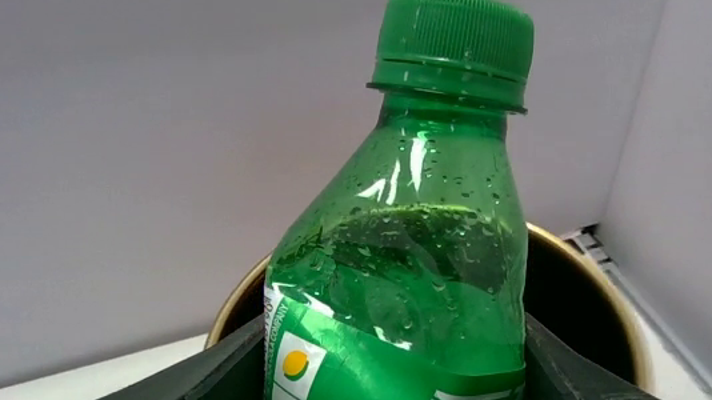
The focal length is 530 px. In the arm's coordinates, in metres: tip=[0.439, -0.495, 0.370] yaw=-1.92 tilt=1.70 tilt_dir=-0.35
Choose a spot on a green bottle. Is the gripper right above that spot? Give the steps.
Green bottle: at (402, 326)
Going straight down, the gripper lands at: (397, 322)
Error right in the image: about 0.001 m
Error up in the image: about -0.036 m
Image right, in the arm's axes = (cos(yaw), sin(yaw)) = (cos(-1.92), sin(-1.92)) = (-0.342, -0.940)
Image up, in the arm's axes = (-sin(yaw), cos(yaw)) = (0.940, -0.342)
Move = error right * image right + error up * image up = 0.001 * (-0.342, -0.940) + (-0.036) * (0.940, -0.342) = (-0.034, 0.011) m
Goal = tip + move = (0.439, -0.495) + (-0.034, 0.011) = (0.405, -0.484) m
Distance to move = sqrt((-0.034)^2 + 0.011^2) = 0.036 m
Lined up (within 0.02 m)? 0.036 >= 0.02, so no
